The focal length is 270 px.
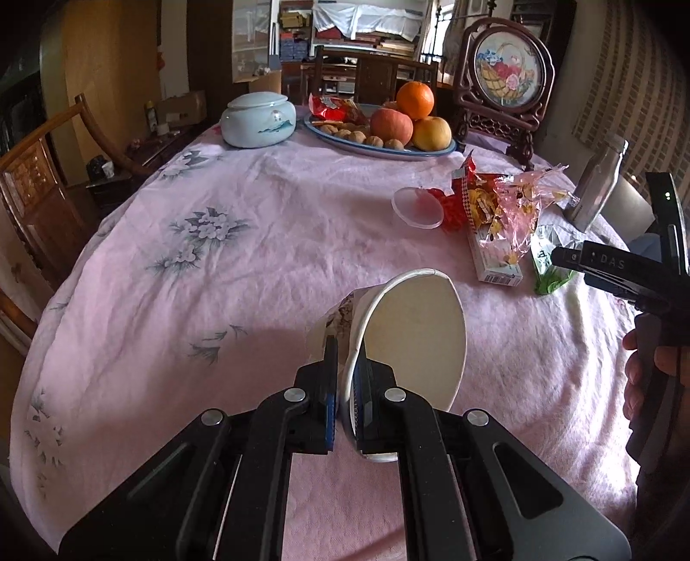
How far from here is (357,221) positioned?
10.77 inches

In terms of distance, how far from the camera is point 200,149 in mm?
363

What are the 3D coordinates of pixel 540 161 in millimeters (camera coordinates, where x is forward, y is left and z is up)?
(576, -577, 339)

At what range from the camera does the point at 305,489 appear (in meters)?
0.114

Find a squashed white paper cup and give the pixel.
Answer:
[405,327]

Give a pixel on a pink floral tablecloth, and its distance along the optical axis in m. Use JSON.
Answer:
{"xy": [268, 207], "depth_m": 0.278}

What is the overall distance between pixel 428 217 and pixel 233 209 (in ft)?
0.687

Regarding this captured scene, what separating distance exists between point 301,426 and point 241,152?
428 mm

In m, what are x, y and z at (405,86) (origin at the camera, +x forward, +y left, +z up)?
(0.376, -0.105, 0.334)

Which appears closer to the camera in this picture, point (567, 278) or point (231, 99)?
point (567, 278)

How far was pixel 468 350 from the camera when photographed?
18.5 centimetres

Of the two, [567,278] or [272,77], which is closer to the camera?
[567,278]

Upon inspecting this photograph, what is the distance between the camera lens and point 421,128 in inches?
16.51

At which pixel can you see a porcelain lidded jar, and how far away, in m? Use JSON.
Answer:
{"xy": [258, 119], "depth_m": 0.356}

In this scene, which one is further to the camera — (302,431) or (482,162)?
(482,162)

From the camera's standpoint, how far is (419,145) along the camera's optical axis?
1.444ft

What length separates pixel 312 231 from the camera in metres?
0.256

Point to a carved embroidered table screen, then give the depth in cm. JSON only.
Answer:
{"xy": [504, 82], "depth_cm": 38.8}

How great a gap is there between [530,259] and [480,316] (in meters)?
0.136

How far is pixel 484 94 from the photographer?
417 mm

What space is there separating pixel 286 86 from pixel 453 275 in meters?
3.972

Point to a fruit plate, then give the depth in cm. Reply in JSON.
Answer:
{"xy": [431, 152], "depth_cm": 40.2}
